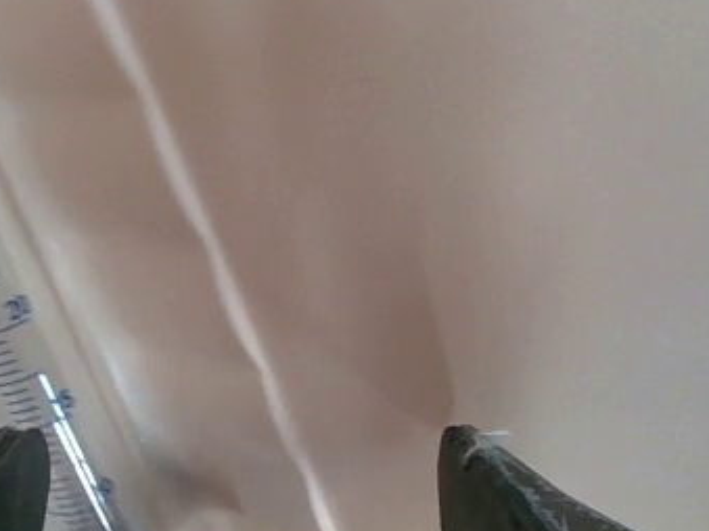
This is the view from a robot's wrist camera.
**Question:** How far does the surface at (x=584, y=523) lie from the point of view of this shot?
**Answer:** 10.2 centimetres

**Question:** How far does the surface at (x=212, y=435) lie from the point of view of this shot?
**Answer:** 18.2 centimetres

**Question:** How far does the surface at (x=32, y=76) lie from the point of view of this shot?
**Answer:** 14.3 centimetres

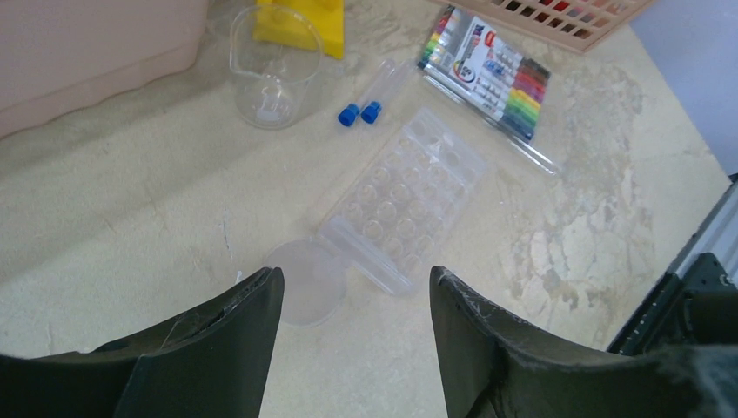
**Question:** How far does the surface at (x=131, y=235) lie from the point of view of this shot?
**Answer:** 23.3 centimetres

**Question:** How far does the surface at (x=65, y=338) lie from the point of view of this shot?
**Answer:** 20.7 centimetres

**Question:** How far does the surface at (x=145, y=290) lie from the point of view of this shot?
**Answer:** 22.8 centimetres

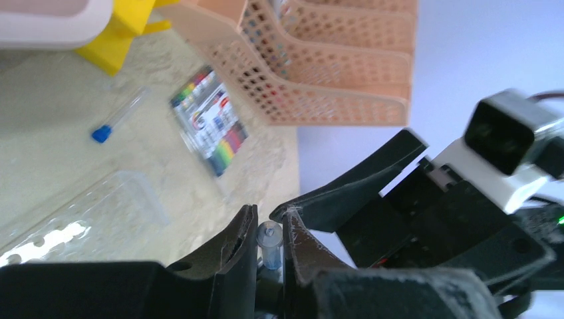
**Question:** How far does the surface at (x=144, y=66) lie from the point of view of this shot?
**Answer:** 33.1 centimetres

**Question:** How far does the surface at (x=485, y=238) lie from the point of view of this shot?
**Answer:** 16.8 centimetres

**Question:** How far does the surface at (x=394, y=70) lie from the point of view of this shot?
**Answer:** 47.9 centimetres

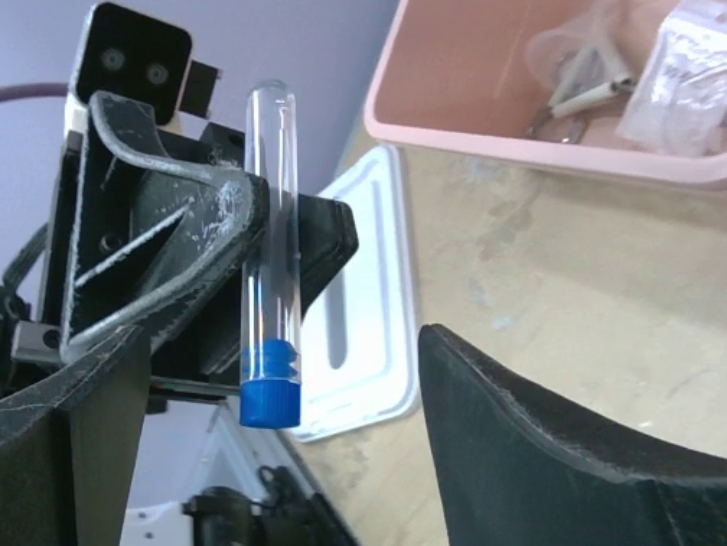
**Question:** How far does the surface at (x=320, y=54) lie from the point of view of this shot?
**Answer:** 76.8 centimetres

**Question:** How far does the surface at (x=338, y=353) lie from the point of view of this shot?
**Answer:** 66.5 centimetres

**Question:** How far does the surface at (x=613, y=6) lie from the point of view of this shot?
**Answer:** 48.1 centimetres

